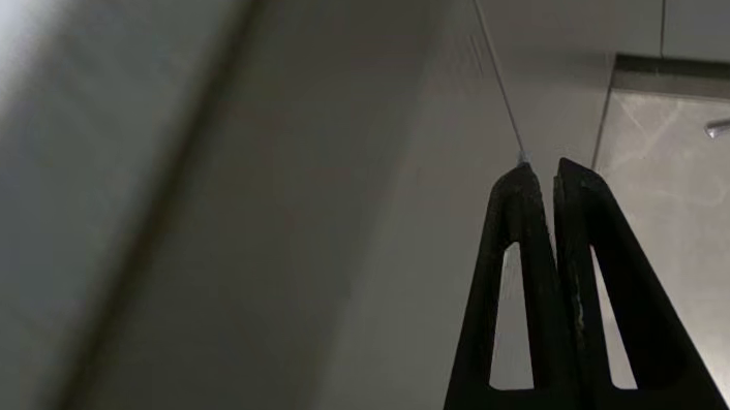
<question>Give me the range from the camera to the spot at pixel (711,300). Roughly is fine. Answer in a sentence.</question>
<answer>In this image, the depth of the spot at pixel (711,300) is roughly 32 in.</answer>
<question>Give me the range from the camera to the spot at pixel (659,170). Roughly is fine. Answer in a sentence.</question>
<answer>In this image, the depth of the spot at pixel (659,170) is roughly 36 in.</answer>
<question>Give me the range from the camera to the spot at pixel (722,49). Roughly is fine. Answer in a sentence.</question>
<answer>In this image, the depth of the spot at pixel (722,49) is roughly 32 in.</answer>
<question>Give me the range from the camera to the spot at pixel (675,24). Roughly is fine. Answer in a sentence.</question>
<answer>In this image, the depth of the spot at pixel (675,24) is roughly 32 in.</answer>
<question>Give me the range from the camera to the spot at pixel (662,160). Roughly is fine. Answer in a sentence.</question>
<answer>In this image, the depth of the spot at pixel (662,160) is roughly 36 in.</answer>
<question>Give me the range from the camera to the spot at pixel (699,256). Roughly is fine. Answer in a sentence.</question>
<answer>In this image, the depth of the spot at pixel (699,256) is roughly 33 in.</answer>
